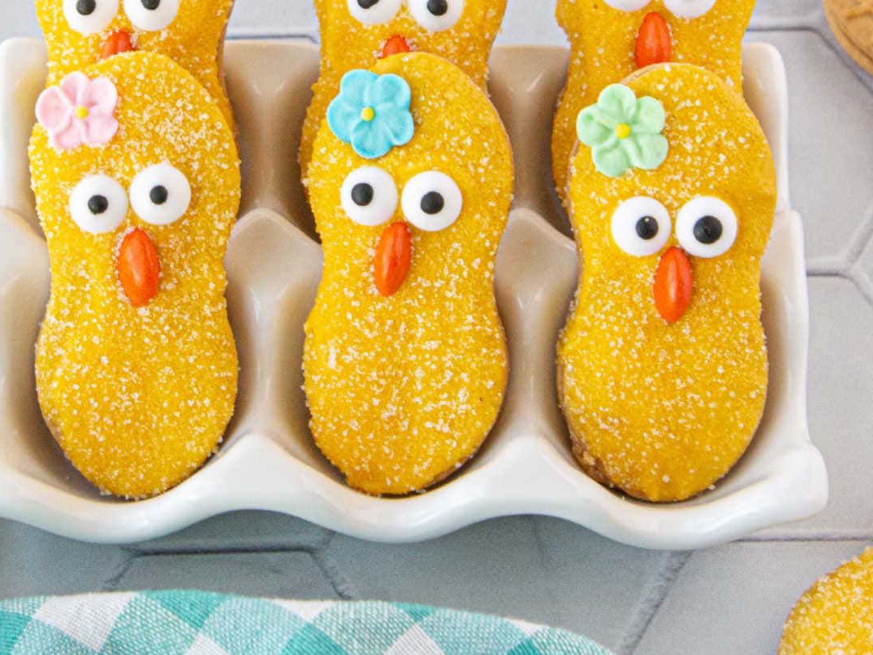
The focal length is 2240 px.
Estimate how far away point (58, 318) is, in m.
0.388
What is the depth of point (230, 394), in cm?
38.8
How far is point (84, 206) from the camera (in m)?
0.380
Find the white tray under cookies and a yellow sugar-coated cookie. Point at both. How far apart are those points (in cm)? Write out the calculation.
White tray under cookies: pixel (276, 344), depth ~ 39.6 cm
Yellow sugar-coated cookie: pixel (666, 283), depth ~ 37.7 cm
Difference in the image plane ~ 6.8 cm
Depth difference = 39.6 - 37.7 = 1.9 cm
Straight-line distance = sqrt(difference in the image plane**2 + depth difference**2) = sqrt(6.8**2 + 1.9**2) = 7.1 cm
